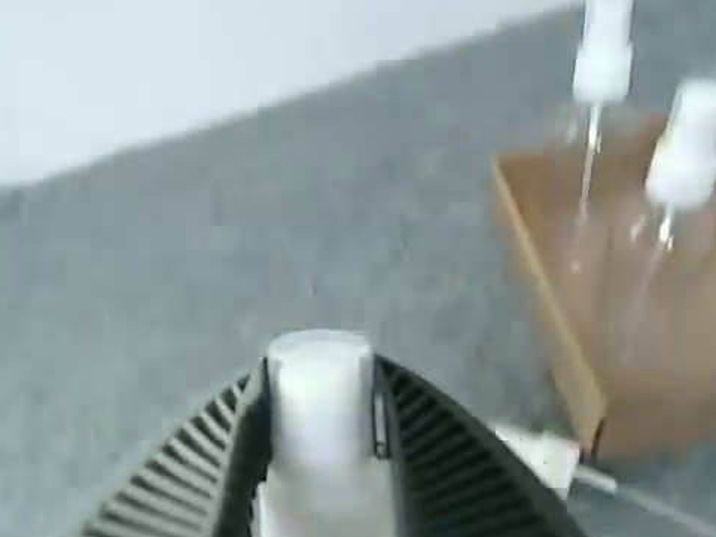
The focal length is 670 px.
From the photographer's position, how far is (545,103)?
51.8 centimetres

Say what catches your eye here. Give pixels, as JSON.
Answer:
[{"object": "box", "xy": [548, 290]}]

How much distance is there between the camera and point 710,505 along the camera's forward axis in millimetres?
315

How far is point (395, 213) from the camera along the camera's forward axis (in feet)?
1.574

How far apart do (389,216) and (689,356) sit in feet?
0.690

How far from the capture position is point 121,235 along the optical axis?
1.666 feet

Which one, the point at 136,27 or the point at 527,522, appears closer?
the point at 527,522

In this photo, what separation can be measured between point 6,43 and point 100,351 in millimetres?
256

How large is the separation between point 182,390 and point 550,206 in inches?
10.53

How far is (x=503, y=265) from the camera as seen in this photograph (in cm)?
44.1

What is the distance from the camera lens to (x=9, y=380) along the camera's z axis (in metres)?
0.445

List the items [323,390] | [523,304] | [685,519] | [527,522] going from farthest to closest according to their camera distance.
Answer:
[523,304] > [685,519] > [323,390] > [527,522]

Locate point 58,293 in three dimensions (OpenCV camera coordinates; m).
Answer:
(-0.216, 0.018, 0.485)

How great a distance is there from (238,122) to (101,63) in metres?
0.117

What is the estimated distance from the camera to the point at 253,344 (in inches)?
17.01

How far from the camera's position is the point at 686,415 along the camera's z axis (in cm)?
31.9

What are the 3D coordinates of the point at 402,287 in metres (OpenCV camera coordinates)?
(0.029, 0.013, 0.441)
